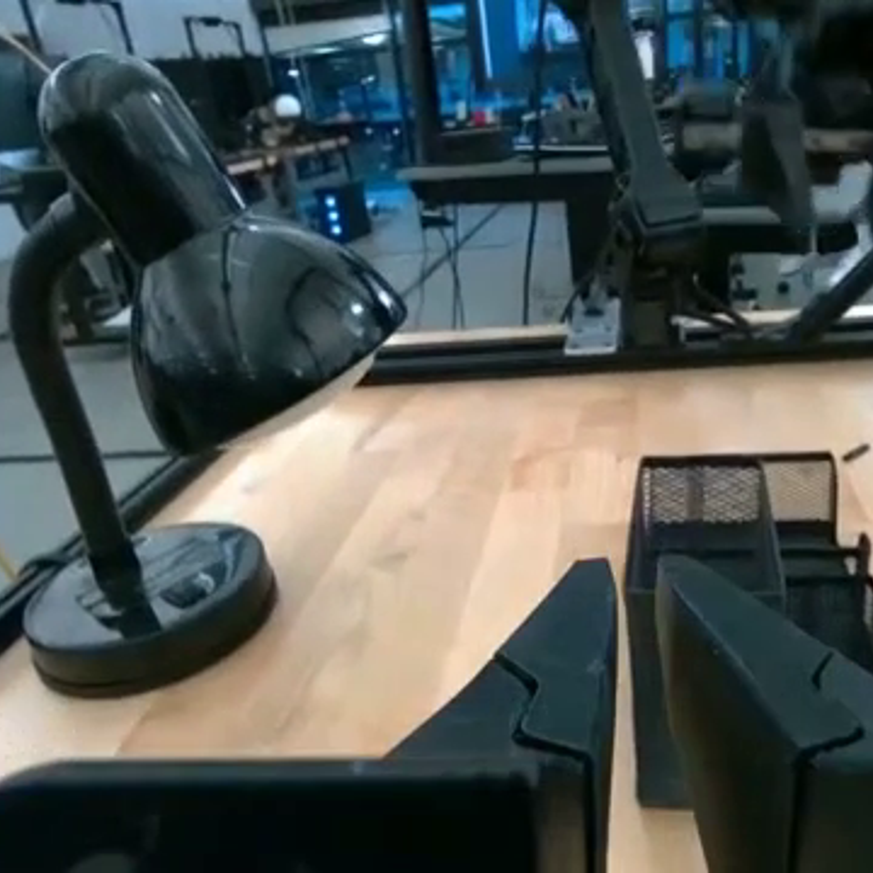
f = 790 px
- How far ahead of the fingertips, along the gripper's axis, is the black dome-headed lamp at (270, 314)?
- 24.1 cm
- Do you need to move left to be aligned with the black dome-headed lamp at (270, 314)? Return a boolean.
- true
